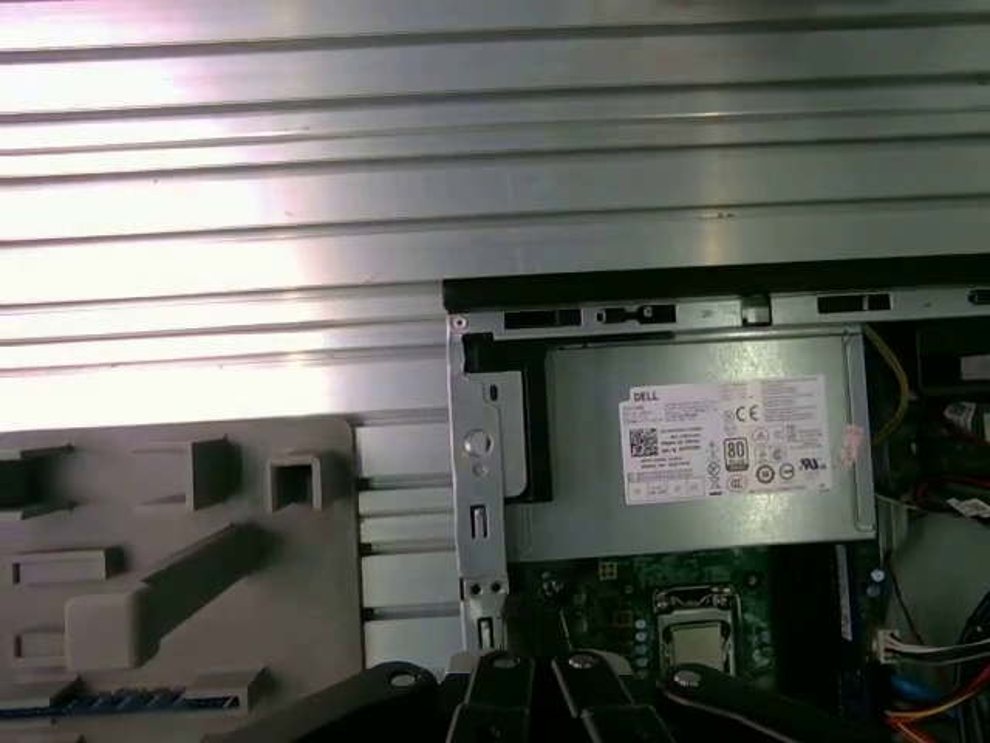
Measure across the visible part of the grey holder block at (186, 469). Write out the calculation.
Physical size: about 3.7 cm
Endpoints: (185, 443), (190, 511)
Apparent size = sqrt((190 - 185)^2 + (511 - 443)^2) = 68 px
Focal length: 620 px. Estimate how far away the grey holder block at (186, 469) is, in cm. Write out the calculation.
Distance from the camera = focal length * physical size / apparent size = 620 * 3.7 / 68 = 33.7 cm
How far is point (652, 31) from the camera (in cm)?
38.9
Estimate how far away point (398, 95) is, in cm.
38.6
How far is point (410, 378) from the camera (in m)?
0.379
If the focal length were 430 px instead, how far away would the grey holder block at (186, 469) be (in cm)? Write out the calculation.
Distance from the camera = focal length * physical size / apparent size = 430 * 3.7 / 68 = 23.4 cm
